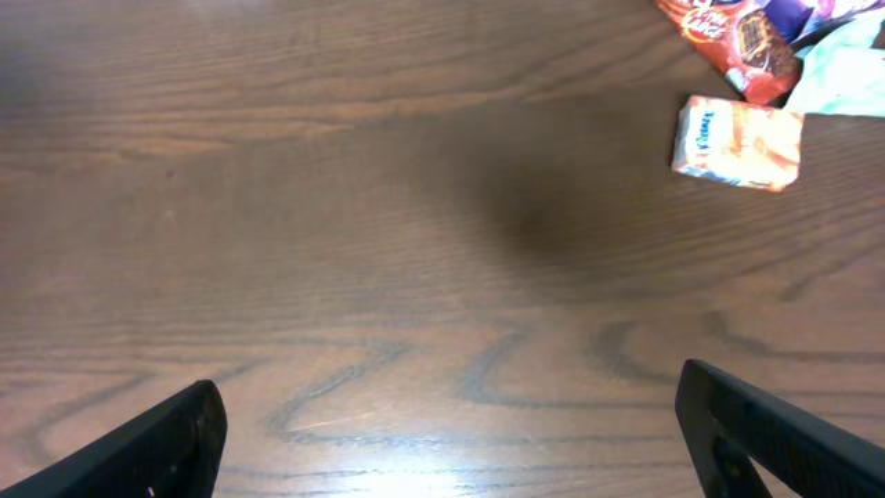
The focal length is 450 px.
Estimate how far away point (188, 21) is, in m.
0.415
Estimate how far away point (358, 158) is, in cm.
36.0
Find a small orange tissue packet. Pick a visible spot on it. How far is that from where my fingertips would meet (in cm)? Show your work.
Where the fingertips would meet: at (437, 411), depth ≈ 9.5 cm
Small orange tissue packet: at (739, 137), depth ≈ 29.8 cm
Forward = object depth − fingertip depth = 29.8 − 9.5 = 20.3 cm
Right of the fingertips ≈ 20.2 cm
Down from the fingertips ≈ -10.8 cm
Distance = √(forward² + right² + down²) = √(20.3² + 20.2² + (-10.8)²) = 30.6 cm
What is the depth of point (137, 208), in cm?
37.0
